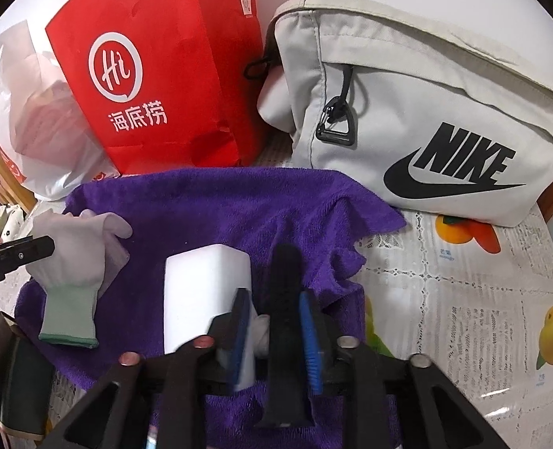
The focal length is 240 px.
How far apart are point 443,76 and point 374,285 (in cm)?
16.7

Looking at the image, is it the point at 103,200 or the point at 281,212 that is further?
the point at 103,200

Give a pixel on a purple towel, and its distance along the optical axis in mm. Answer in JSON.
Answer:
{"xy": [211, 202], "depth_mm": 229}

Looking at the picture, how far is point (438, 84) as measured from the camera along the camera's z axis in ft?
0.401

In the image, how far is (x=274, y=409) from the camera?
83mm

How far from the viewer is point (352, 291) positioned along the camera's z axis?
5.01 inches

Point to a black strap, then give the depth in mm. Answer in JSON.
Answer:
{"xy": [284, 281], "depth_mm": 128}

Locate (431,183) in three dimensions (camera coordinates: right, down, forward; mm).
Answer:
(125, -34, 166)

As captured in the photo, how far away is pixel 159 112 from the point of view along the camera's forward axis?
0.670ft

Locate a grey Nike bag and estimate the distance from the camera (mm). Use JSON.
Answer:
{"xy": [428, 115], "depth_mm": 136}

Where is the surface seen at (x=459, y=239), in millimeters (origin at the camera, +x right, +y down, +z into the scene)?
(173, 13, 182)

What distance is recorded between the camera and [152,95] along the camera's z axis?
0.189 m

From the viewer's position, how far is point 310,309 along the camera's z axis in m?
0.097

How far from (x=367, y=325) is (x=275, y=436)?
0.098 m

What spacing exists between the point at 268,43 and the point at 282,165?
0.452 ft

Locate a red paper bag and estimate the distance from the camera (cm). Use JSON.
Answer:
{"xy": [159, 83], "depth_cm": 17.8}

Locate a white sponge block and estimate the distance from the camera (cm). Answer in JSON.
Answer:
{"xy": [207, 293], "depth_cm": 11.8}

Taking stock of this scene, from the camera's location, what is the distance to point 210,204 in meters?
0.229

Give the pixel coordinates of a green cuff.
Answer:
(70, 314)

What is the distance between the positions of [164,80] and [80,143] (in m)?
0.211

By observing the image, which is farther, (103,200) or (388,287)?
(103,200)

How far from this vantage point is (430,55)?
0.115 m
